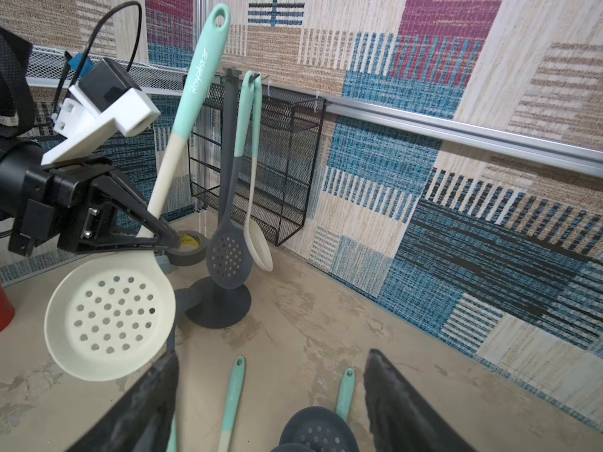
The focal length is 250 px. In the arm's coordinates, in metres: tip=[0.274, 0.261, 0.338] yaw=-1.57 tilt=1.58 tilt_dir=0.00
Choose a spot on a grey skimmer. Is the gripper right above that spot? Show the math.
Grey skimmer: at (230, 250)
Going straight down, the gripper lands: below the picture
Offset right in the picture ≈ -0.060 m
Offset up in the picture ≈ 0.332 m
Picture right, in the arm's axes = (cos(yaw), sin(yaw)) = (cos(-1.57), sin(-1.57)) = (0.001, -1.000)
Picture up, in the arm's axes = (-sin(yaw), cos(yaw)) = (1.000, 0.001)
Move = offset right * picture right + offset up * picture up = -0.060 * (0.001, -1.000) + 0.332 * (1.000, 0.001) = (0.332, 0.060) m
Target = tip + move = (0.274, 0.261) + (0.332, 0.060) = (0.606, 0.321) m
Distance to move = sqrt(0.332^2 + 0.060^2) = 0.337 m
Lined up (within 0.02 m)? 0.337 >= 0.02, so no
